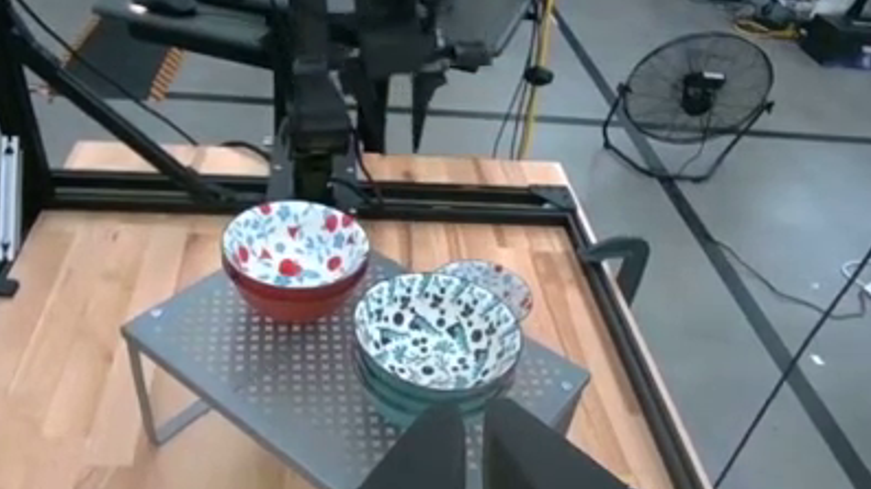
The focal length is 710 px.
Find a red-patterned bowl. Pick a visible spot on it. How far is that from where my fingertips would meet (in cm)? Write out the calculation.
Where the fingertips would meet: pixel (477, 428), depth ≈ 10.9 cm
Red-patterned bowl: pixel (295, 246), depth ≈ 58.7 cm
Forward = object depth - fingertip depth = 58.7 - 10.9 = 47.8 cm
Right of the fingertips ≈ -10.4 cm
Down from the fingertips ≈ -6.8 cm
Distance = sqrt(forward^2 + right^2 + down^2) = sqrt(47.8^2 + (-10.4)^2 + (-6.8)^2) = 49.4 cm
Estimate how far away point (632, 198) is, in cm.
270.7
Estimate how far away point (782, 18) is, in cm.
432.7
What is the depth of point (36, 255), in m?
0.85
